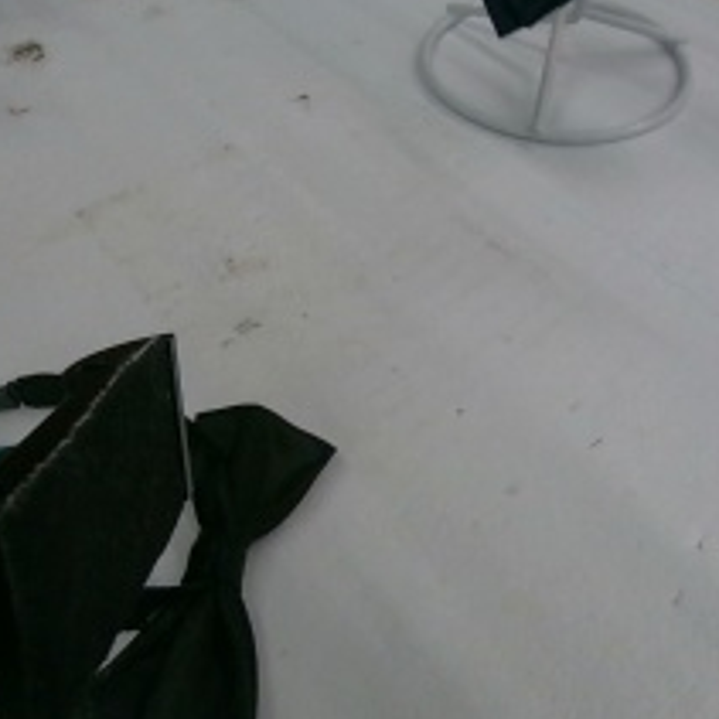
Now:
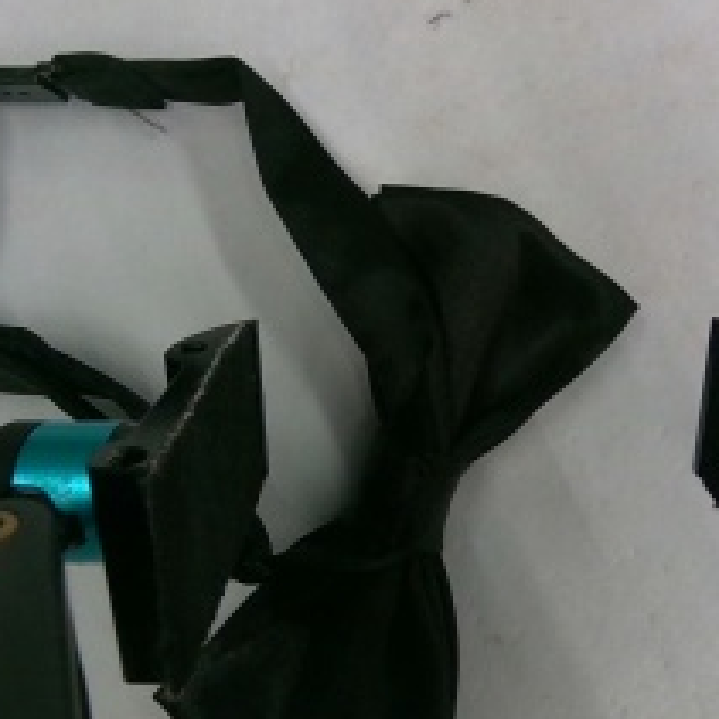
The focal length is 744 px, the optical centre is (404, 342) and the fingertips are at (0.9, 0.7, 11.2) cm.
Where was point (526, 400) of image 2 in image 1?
[281, 504]
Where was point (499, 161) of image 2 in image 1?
[262, 399]
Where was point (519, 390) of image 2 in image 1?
[276, 498]
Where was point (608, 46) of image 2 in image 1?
[314, 343]
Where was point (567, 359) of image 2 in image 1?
[299, 478]
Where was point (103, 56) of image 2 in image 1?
[45, 375]
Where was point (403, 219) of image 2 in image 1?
[207, 423]
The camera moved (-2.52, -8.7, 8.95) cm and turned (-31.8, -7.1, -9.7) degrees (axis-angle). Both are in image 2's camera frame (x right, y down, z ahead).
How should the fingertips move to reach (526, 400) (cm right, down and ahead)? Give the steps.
In image 1: (281, 504)
Lens distortion: small
With the camera's turn undone = (281, 504) rotated by (31.8, 7.1, 9.7) degrees = (383, 64)
Shift in y = 64 - 400 = -336 px
Pixels from centre = 64 - 342 = -278 px
Depth = (focal length * move down - pixels from centre * move ahead) / shift = (744 * (-8.7) - (-278) * 8.95) / (-336) = (-6472.8 - (-2488.1)) / (-336) = -3984.7 / (-336) = 11.9 cm
Right of the camera = (x - centre x) * depth / focal length = (526 - 404) * 11.9 / 744 = 2.0 cm
Down from the camera = (y - centre y) * depth / focal length = (400 - 342) * 11.9 / 744 = 0.9 cm
From the fingertips = (right, down, depth) - fingertips = (2.0, 0.9, 11.9) - (0.9, 0.7, 11.2) = (1.1, 0.2, 0.7) cm
Between the fingers? yes
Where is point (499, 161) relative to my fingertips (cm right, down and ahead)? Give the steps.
In image 1: (262, 399)
Lens distortion: small
With the camera's turn undone = (262, 399) rotated by (31.8, 7.1, 9.7) degrees = (376, -61)
Shift in y = -61 - 161 = -222 px
Pixels from centre = -61 - 342 = -403 px
Depth = (focal length * move down - pixels from centre * move ahead) / shift = (744 * (-8.7) - (-403) * 8.95) / (-222) = (-6472.8 - (-3606.85)) / (-222) = -2865.95 / (-222) = 12.9 cm
Right of the camera = (x - centre x) * depth / focal length = (499 - 404) * 12.9 / 744 = 1.6 cm
Down from the camera = (y - centre y) * depth / focal length = (161 - 342) * 12.9 / 744 = -3.1 cm
From the fingertips = (right, down, depth) - fingertips = (1.6, -3.1, 12.9) - (0.9, 0.7, 11.2) = (0.7, -3.8, 1.7) cm
Between the fingers? no
